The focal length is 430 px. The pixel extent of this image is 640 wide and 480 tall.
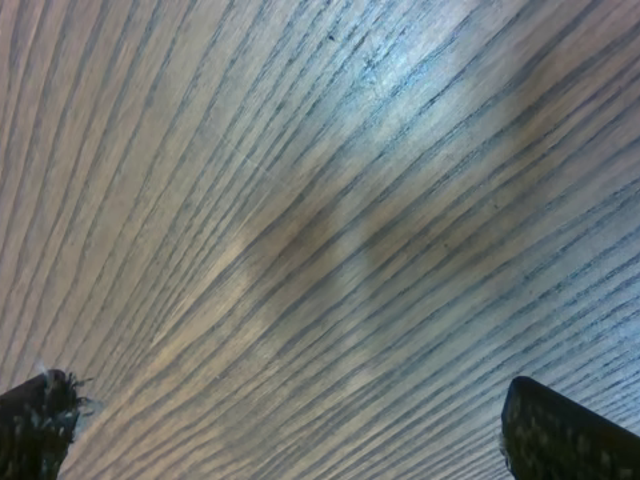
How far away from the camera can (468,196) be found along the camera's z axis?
0.126 metres

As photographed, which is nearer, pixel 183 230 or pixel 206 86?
pixel 206 86

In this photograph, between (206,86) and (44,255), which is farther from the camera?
(44,255)

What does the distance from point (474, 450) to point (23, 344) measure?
22.0 centimetres

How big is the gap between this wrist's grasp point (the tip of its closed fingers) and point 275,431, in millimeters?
99

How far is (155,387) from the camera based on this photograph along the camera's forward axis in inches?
7.71

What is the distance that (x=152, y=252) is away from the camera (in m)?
0.170

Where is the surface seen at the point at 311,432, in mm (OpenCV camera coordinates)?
(-4, 78, 175)

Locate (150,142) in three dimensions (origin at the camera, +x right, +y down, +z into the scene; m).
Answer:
(-0.062, -0.036, 0.153)

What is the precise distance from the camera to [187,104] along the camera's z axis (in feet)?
0.471

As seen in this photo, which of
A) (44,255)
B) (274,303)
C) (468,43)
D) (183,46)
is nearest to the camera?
(468,43)

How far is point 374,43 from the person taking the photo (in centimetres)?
12.0

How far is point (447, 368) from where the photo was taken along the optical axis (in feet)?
0.482

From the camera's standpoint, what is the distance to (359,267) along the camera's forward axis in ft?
0.473

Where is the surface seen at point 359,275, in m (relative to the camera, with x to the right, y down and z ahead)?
(0.013, 0.012, 0.145)

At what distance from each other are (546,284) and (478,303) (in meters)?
0.020

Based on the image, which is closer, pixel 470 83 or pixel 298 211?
pixel 470 83

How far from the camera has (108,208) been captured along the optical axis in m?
0.169

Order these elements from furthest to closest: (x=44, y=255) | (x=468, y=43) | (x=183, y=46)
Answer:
(x=44, y=255) → (x=183, y=46) → (x=468, y=43)

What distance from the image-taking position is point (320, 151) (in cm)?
13.5

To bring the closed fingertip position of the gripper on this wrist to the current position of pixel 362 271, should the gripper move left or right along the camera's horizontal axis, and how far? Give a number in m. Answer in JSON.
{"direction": "right", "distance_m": 0.019}

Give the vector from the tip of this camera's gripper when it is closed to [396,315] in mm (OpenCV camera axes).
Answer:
(31, -9, 51)

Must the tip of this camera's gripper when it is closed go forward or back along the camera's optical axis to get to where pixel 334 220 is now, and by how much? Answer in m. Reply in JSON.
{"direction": "forward", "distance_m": 0.047}

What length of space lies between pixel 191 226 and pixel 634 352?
14.6 cm

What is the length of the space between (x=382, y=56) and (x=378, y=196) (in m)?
0.040

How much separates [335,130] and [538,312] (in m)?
0.081

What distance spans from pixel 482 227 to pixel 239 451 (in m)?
0.144
